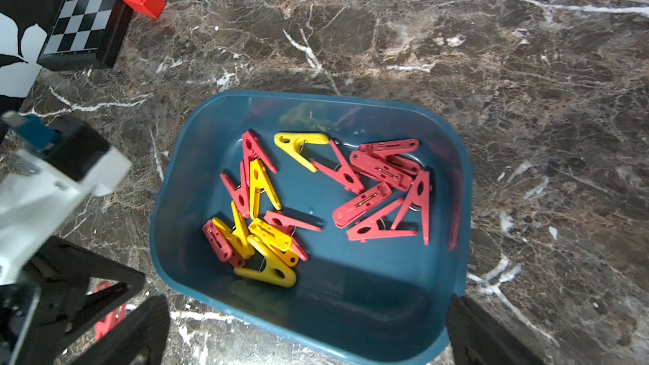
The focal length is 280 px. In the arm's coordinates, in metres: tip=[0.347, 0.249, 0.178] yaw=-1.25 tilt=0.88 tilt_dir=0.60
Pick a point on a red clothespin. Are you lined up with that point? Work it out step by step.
Red clothespin: pixel (366, 230)
Spot straight below the gripper: (366, 283)
Gap right in the picture: about 0.003 m
Gap up in the picture: about 0.040 m
Picture right, in the arm's axes = (cos(yaw), sin(yaw)) = (cos(-1.25), sin(-1.25)) = (0.315, -0.949)
Picture up, in the arm's axes = (-sin(yaw), cos(yaw)) = (0.949, 0.315)
Move = gap right * picture right + gap up * picture up = 0.003 * (0.315, -0.949) + 0.040 * (0.949, 0.315) = (0.039, 0.010) m
Goal = tip + move = (0.347, 0.249) + (0.039, 0.010) = (0.386, 0.259) m
Distance to move = sqrt(0.039^2 + 0.010^2) = 0.040 m
Lined up (within 0.02 m)? 0.040 >= 0.02, so no
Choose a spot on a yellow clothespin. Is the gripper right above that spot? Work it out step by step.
Yellow clothespin: pixel (291, 143)
Spot straight below the gripper: (366, 283)
Gap right in the picture: about -0.066 m
Gap up in the picture: about 0.120 m
Picture right, in the arm's axes = (cos(yaw), sin(yaw)) = (cos(-1.25), sin(-1.25)) = (0.315, -0.949)
Picture up, in the arm's axes = (-sin(yaw), cos(yaw)) = (0.949, 0.315)
Move = gap right * picture right + gap up * picture up = -0.066 * (0.315, -0.949) + 0.120 * (0.949, 0.315) = (0.093, 0.100) m
Goal = tip + move = (0.347, 0.249) + (0.093, 0.100) = (0.440, 0.349) m
Distance to move = sqrt(0.093^2 + 0.100^2) = 0.137 m
Lined up (within 0.02 m)? 0.137 >= 0.02, so no
